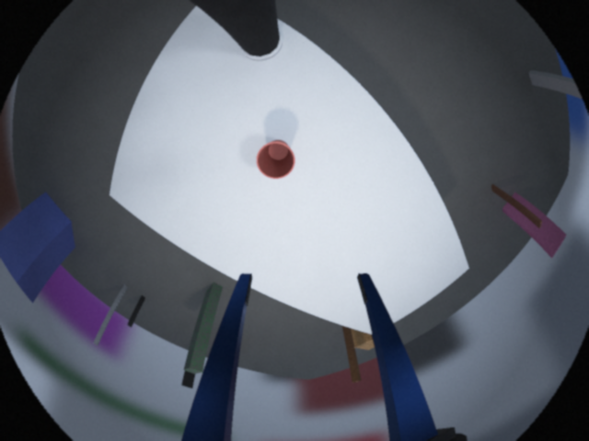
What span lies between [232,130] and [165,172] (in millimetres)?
222

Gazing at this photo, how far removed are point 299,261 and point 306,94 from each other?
1.551ft

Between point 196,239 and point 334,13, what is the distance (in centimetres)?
136.7

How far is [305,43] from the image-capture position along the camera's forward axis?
28.8cm

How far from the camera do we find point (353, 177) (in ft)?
1.51

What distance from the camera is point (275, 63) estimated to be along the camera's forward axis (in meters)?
0.31

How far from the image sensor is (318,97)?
0.36 meters

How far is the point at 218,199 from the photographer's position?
0.48m

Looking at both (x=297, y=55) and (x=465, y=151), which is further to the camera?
(x=465, y=151)

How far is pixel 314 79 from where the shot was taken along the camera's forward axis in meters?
0.34

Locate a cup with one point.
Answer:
(275,160)

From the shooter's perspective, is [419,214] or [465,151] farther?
[465,151]

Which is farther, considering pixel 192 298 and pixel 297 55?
pixel 192 298

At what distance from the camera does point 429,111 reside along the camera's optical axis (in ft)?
3.12

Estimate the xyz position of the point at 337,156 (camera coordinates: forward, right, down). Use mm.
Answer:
(431, 100, -150)

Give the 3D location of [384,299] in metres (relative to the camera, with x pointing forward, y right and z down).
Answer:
(0.762, 0.403, 0.354)

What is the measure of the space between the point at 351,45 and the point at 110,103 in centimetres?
170.8

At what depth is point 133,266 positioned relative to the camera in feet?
5.51
